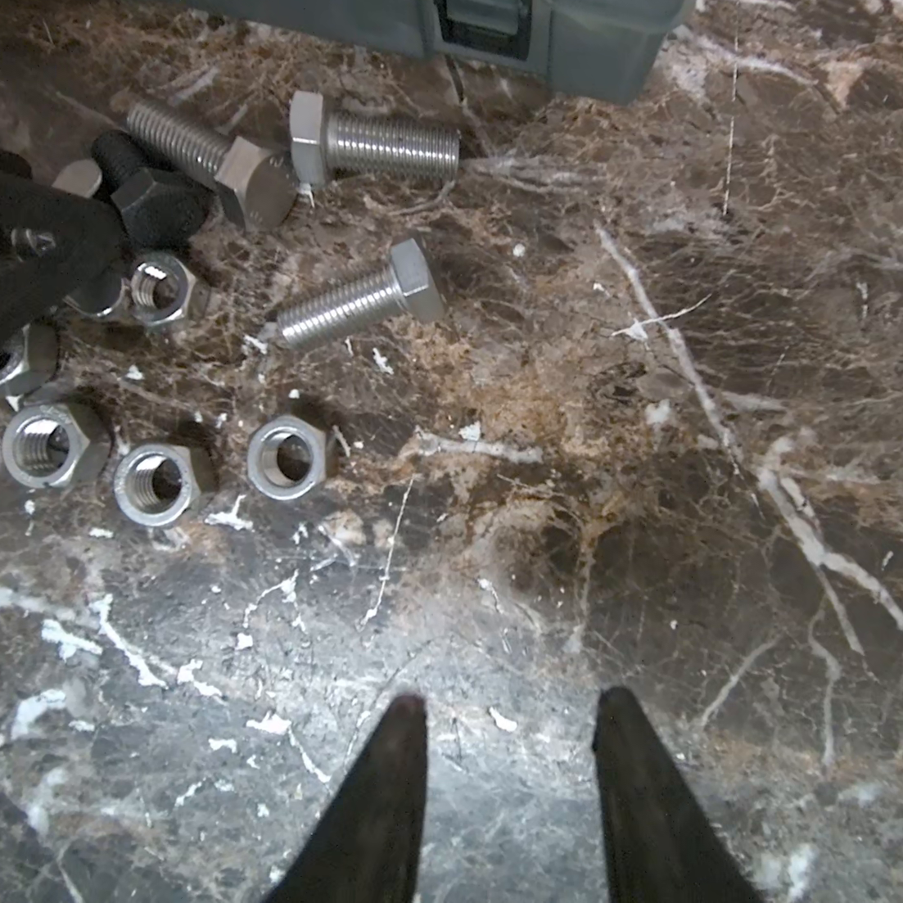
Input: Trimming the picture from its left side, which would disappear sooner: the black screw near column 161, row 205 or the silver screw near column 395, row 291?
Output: the black screw
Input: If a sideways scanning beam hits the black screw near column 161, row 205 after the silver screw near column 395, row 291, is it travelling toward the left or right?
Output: left
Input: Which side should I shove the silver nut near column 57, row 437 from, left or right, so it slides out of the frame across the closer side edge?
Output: right
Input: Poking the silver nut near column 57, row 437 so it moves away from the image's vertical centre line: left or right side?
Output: right
